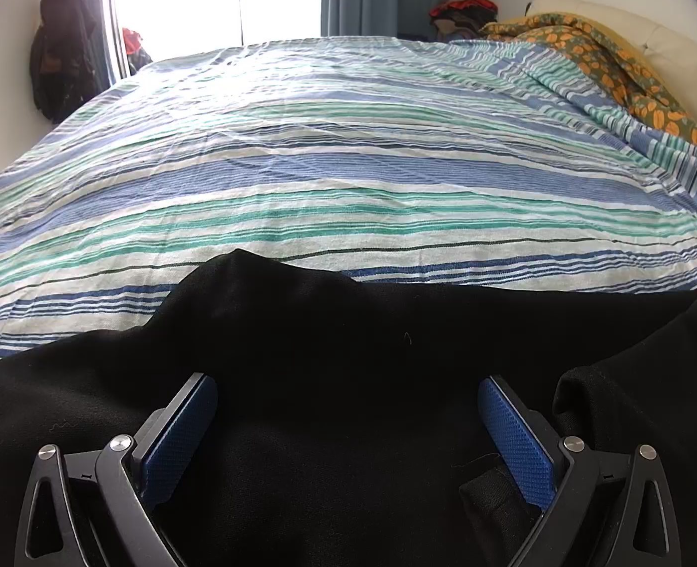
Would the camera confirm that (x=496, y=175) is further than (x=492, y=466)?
Yes

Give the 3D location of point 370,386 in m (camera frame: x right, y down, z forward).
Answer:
(0.007, 0.034, 0.099)

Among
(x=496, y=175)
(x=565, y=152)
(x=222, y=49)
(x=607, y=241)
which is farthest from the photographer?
(x=222, y=49)

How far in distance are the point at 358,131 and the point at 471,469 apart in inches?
11.23

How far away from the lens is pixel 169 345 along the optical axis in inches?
3.92

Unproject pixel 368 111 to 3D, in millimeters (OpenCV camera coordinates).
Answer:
(24, -200, 318)

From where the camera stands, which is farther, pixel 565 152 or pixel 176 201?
pixel 565 152

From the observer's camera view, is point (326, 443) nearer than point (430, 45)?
Yes

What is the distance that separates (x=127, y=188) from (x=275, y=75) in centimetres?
46.5

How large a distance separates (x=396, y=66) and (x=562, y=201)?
682 millimetres

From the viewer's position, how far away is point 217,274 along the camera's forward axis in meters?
0.115

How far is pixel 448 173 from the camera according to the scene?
0.232 m

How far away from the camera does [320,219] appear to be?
0.175m

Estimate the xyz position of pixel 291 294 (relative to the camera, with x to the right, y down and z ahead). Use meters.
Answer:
(-0.021, 0.004, 0.110)

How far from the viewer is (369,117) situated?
30.3cm

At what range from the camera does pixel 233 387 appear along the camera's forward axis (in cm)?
9.8

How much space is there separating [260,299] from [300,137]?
20.6 centimetres

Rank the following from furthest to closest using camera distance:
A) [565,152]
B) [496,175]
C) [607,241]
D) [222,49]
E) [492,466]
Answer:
[222,49] → [565,152] → [496,175] → [607,241] → [492,466]

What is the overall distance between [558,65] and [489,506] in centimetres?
107.6

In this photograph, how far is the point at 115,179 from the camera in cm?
22.5

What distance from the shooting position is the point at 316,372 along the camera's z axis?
0.100 metres

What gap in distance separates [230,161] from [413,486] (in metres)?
0.254

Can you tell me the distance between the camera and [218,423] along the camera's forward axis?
0.093 meters
